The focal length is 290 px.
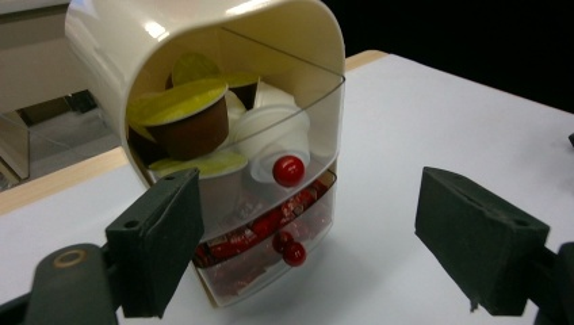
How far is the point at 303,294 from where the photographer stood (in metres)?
0.244

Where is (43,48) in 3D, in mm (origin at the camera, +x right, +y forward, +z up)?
(-1003, 1202, 473)

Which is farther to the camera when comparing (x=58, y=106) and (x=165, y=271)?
(x=58, y=106)

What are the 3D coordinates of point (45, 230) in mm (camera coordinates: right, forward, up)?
(-257, 310, -72)

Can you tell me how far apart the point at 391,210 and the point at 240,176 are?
0.664 ft

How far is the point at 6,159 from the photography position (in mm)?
1330

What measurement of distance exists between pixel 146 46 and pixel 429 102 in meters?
0.448

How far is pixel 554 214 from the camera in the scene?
0.945 feet

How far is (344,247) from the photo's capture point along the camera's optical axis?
0.904ft

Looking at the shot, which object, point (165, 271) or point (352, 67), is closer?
point (165, 271)

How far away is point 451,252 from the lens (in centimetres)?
8.0

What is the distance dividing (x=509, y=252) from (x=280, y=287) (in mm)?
213

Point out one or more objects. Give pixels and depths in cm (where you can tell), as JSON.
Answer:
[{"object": "yellow lid", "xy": [186, 115], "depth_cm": 14.2}, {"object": "cream round-topped drawer box", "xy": [203, 41]}, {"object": "red knob", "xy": [289, 169], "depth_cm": 15.0}]

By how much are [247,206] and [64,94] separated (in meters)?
1.573

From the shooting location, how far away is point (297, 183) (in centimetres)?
15.5

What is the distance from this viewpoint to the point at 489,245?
6.7 centimetres

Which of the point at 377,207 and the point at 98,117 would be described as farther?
the point at 98,117

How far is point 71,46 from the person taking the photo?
0.193 meters
